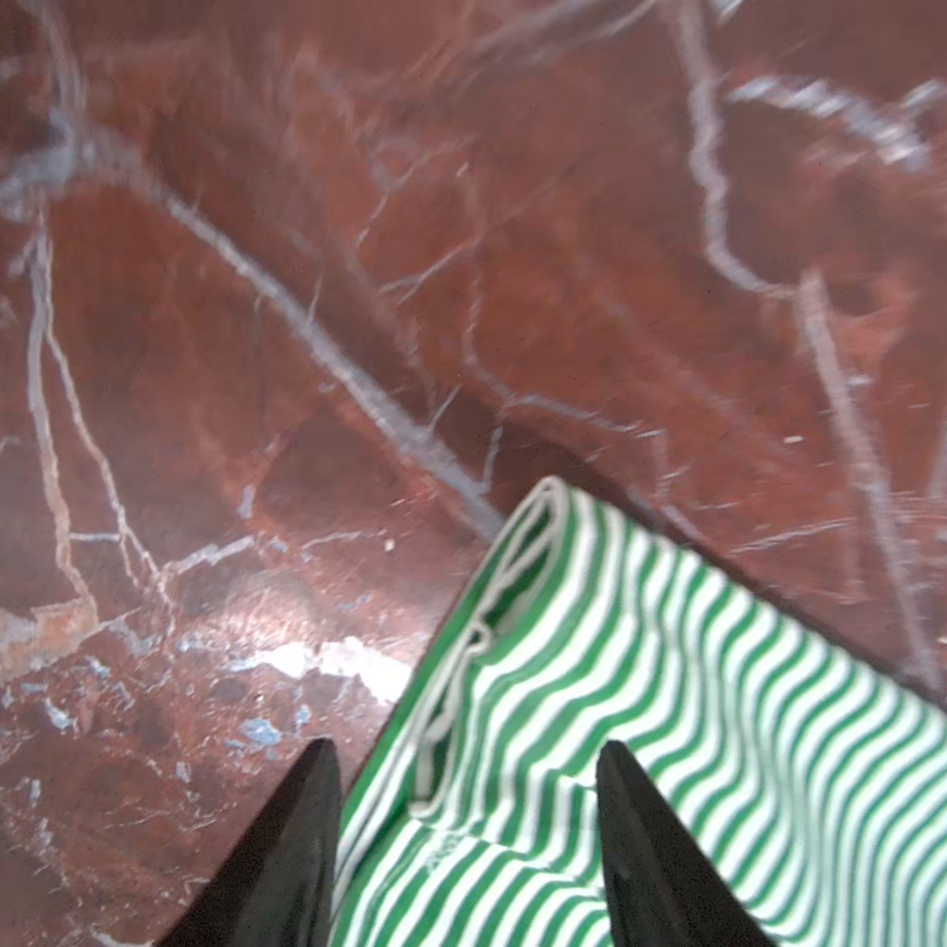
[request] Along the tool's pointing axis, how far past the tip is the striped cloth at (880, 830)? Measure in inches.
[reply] I'd say 1.7 inches.
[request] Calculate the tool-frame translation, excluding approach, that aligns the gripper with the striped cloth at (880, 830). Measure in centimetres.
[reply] It's 13.4 centimetres right and 8.8 centimetres down.
